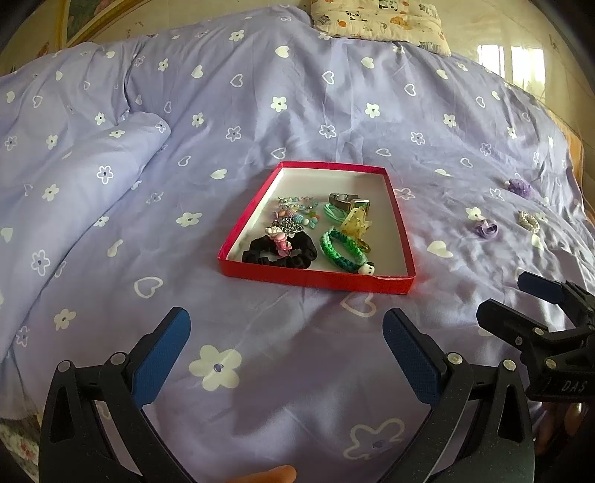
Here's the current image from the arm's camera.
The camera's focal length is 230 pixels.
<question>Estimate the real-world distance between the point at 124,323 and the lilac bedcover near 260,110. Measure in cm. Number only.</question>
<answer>53.4</answer>
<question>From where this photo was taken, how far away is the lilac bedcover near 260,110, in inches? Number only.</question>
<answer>19.8</answer>
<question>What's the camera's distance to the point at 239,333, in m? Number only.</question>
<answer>0.195</answer>
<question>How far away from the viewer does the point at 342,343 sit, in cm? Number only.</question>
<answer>17.7</answer>
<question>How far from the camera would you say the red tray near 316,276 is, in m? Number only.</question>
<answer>0.225</answer>
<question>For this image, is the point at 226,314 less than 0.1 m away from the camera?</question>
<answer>No</answer>
